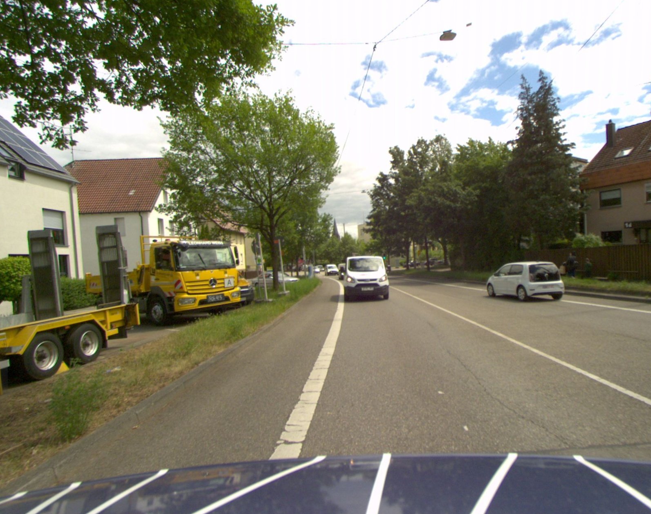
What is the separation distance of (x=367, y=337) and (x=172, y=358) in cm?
391

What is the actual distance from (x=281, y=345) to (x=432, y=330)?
3.57m

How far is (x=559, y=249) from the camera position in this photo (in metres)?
25.1

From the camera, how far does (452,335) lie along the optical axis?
8027 mm

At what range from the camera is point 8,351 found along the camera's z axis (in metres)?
6.61

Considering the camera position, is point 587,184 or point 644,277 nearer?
point 644,277

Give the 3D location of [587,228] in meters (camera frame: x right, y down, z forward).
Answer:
(18.02, -1.97, 22.83)

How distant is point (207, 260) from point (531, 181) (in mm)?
19967

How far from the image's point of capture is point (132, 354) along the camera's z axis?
861cm

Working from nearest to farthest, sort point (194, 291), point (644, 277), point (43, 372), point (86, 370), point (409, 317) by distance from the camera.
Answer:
point (43, 372) < point (86, 370) < point (409, 317) < point (194, 291) < point (644, 277)

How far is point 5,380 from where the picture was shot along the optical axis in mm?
7553

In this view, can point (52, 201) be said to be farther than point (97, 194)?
No

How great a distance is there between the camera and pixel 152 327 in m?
14.2

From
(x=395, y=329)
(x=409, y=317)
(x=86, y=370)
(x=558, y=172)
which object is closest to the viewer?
(x=86, y=370)

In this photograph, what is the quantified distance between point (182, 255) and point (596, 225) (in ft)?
81.0

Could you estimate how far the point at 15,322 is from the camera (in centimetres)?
937

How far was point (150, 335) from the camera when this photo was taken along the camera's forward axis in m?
12.0

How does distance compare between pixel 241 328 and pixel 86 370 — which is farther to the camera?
pixel 241 328

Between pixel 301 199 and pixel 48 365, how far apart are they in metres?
14.6

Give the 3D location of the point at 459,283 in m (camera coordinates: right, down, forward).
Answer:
(9.76, 1.93, 25.38)

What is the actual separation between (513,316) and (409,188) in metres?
30.8

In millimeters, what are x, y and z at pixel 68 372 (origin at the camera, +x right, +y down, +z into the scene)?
(-4767, 2230, 8000)

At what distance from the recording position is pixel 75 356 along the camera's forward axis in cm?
763
